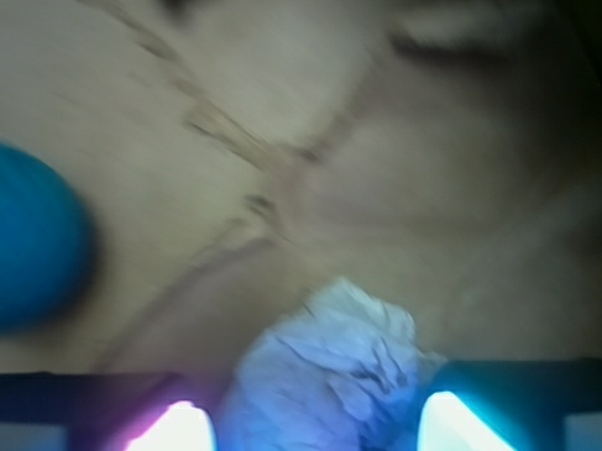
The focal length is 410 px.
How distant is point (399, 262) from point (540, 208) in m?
0.036

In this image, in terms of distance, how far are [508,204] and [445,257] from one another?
19 mm

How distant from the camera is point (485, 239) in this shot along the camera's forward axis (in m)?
0.096

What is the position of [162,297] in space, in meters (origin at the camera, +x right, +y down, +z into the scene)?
(-0.033, 0.017, 0.096)

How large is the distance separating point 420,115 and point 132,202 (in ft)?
0.229

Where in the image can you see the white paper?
(330, 424)

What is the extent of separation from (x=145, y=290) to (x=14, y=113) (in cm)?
5.2

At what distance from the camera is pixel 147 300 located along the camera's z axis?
0.315 ft

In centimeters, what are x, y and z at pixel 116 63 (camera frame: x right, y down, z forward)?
(-4.3, -3.8, 9.5)

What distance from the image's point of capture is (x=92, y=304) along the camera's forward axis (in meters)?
0.095

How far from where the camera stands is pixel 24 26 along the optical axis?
3.69 inches

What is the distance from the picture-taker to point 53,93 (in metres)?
0.094

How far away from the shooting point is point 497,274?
0.096m

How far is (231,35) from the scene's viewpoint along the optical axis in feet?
0.317

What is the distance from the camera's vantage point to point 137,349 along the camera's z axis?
95 mm
